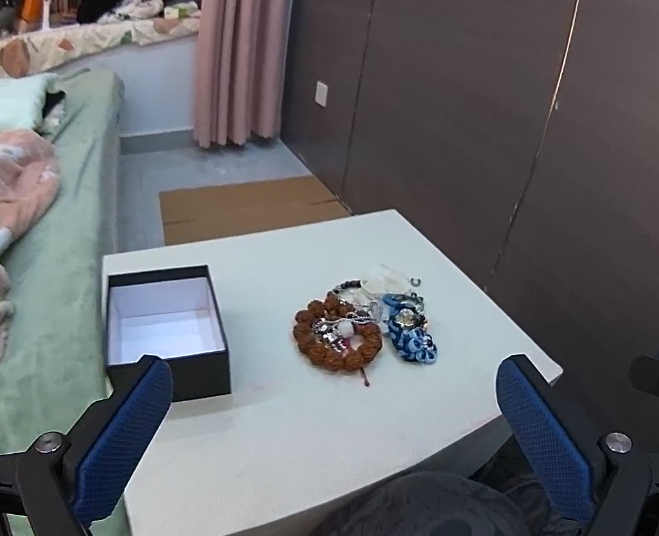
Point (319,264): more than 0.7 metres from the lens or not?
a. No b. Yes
a
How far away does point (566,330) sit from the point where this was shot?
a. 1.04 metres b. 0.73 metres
b
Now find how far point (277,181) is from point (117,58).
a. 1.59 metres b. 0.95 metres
b
